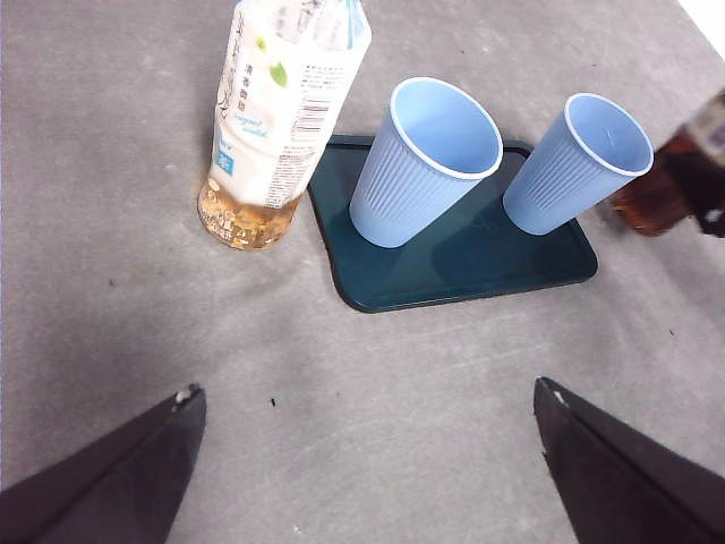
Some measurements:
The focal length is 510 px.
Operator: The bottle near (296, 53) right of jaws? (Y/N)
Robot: N.
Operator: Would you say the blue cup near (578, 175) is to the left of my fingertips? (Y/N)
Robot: N.
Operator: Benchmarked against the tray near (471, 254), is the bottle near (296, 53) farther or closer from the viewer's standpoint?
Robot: closer
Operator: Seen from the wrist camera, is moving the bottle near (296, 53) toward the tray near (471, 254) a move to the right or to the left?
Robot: right
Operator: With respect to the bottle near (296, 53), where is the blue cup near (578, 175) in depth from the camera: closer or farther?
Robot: farther
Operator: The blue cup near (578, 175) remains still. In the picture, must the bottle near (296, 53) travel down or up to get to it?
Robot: down
